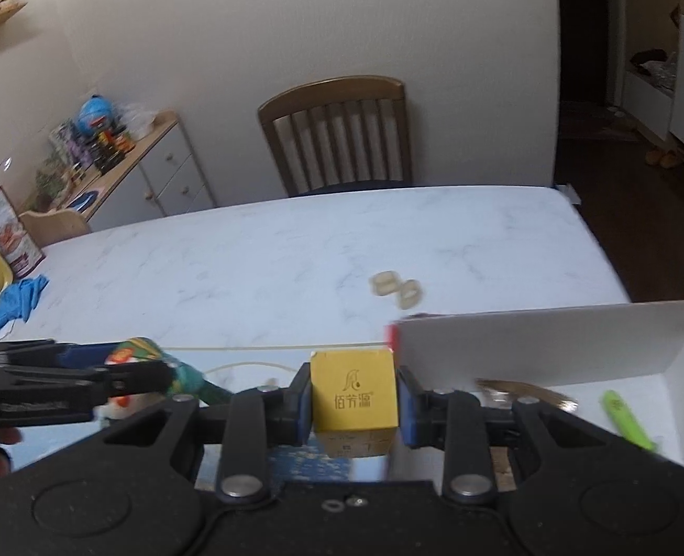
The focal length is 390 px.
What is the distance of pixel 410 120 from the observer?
1186mm

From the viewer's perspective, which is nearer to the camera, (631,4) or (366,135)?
(366,135)

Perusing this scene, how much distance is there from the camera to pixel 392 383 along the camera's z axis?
11.9 centimetres

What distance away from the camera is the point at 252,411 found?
0.085 m

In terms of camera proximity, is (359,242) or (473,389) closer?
(473,389)

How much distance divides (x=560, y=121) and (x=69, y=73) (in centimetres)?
272.6

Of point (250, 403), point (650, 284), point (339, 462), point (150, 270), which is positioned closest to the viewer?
point (250, 403)

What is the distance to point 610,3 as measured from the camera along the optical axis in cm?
174.0

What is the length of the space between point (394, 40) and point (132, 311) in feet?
3.308

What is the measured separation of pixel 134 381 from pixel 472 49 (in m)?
1.214

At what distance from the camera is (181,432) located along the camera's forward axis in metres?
0.073

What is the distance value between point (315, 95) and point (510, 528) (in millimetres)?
1190

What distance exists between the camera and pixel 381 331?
0.422 metres

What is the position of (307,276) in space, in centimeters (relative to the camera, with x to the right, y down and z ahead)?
(-4.5, -0.1, 51.0)

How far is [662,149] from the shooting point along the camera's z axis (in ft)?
5.664

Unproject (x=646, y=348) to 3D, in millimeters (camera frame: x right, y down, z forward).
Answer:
(273, 63, 269)

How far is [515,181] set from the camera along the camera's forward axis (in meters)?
1.302

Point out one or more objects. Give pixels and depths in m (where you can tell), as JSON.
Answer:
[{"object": "blue cloth", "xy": [16, 303]}, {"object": "green marker", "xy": [626, 418], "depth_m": 0.250}, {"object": "small yellow box", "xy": [354, 394], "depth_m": 0.118}, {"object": "open red-and-white cardboard box", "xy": [550, 345], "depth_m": 0.284}, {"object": "shiny packet", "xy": [524, 392]}, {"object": "pouch", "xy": [142, 355]}]
